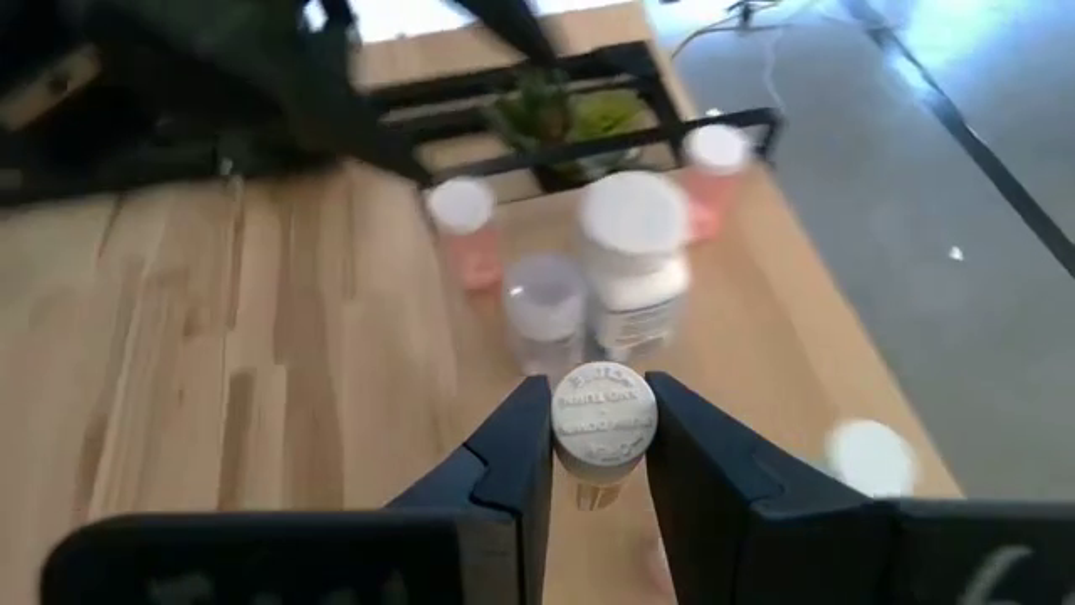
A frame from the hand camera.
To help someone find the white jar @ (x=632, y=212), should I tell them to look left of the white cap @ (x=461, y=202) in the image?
No.
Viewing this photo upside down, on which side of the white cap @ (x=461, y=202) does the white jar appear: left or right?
Left.
